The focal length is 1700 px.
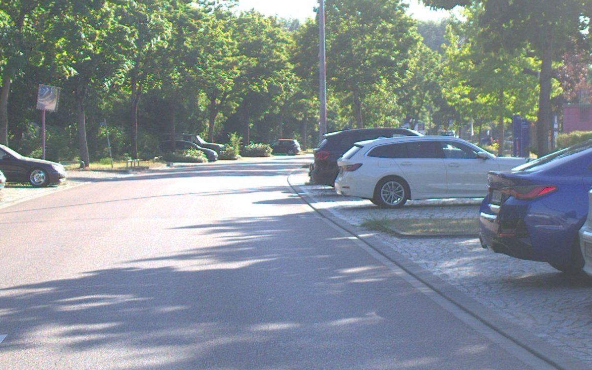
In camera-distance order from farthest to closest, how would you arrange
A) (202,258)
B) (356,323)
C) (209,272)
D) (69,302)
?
1. (202,258)
2. (209,272)
3. (69,302)
4. (356,323)

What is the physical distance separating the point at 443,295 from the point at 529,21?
10.2 meters

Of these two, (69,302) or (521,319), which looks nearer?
(521,319)

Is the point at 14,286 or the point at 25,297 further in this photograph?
the point at 14,286

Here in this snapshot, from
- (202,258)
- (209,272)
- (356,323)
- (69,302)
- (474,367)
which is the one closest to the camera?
(474,367)

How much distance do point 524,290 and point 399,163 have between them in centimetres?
1795

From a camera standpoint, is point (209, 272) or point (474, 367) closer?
point (474, 367)

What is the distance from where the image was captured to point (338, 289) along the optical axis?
1711cm

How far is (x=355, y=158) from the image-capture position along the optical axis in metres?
35.2

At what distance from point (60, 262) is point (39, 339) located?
818 cm

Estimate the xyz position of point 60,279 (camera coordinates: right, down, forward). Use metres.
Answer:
(-2.53, 1.01, 18.18)

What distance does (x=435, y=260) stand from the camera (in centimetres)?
2047

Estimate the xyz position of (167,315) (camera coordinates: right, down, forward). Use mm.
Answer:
(-1101, 1114, 14574)

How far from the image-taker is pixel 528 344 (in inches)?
494

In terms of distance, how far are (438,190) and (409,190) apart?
0.57 meters

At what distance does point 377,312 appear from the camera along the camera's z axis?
1489 centimetres

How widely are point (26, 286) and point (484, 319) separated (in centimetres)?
546

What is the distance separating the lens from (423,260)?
67.2 ft

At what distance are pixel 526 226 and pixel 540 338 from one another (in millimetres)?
3260

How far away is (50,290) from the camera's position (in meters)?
16.8

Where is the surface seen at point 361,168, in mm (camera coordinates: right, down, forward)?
(1329, -344, 34700)

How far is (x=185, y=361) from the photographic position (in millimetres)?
11484

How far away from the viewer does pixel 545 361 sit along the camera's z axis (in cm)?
1174
